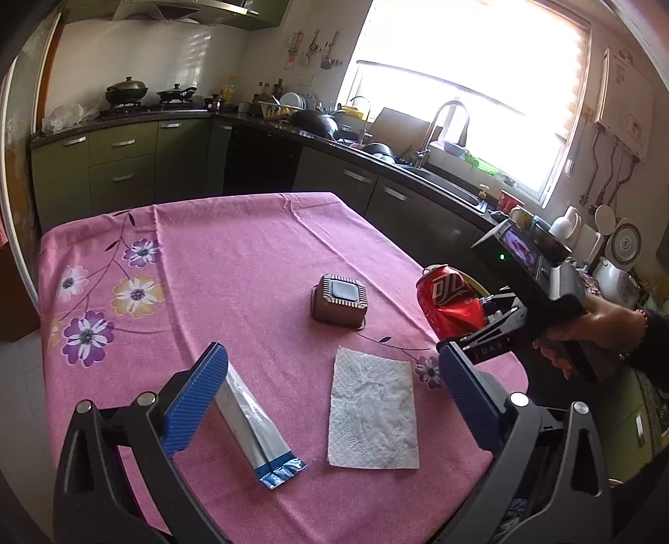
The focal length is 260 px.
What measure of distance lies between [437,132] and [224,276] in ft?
4.471

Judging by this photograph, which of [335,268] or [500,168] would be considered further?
[500,168]

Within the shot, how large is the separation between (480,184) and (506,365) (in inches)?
45.40

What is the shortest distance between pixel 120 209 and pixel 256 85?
1369mm

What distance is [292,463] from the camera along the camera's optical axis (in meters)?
0.156

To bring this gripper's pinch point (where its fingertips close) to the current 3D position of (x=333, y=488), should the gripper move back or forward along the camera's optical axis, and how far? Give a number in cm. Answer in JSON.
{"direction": "forward", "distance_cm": 2.0}

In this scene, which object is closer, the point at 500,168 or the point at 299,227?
the point at 299,227

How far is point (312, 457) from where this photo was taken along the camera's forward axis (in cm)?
17.0

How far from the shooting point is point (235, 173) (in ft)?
4.564

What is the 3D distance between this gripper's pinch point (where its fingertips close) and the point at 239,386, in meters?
0.100

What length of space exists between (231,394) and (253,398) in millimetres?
17

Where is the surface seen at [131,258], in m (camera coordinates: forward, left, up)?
(0.274, 0.276, 0.022)

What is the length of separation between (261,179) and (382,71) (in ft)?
3.510

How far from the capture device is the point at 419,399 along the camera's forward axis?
0.797 ft

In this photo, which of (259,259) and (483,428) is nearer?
(483,428)

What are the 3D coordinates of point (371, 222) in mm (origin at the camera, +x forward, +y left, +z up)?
(997, -154, 206)

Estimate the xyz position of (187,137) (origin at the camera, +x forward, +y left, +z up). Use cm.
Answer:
(131.1, 93.8, 89.2)

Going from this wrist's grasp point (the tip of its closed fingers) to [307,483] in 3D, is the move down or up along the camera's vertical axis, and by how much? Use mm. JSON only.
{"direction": "down", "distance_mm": 126}

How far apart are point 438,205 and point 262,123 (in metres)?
0.987

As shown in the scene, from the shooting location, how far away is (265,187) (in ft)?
4.201

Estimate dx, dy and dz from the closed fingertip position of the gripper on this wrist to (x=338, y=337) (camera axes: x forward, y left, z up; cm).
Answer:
(15.6, -0.8, -3.7)

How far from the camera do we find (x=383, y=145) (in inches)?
44.55

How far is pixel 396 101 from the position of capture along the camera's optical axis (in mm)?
1307

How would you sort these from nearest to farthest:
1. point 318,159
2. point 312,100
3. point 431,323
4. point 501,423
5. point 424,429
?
point 501,423
point 424,429
point 431,323
point 318,159
point 312,100

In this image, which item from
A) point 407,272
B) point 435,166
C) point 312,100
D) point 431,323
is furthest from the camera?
point 312,100

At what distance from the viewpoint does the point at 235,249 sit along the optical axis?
1.183ft

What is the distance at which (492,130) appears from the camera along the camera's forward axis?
105.4cm
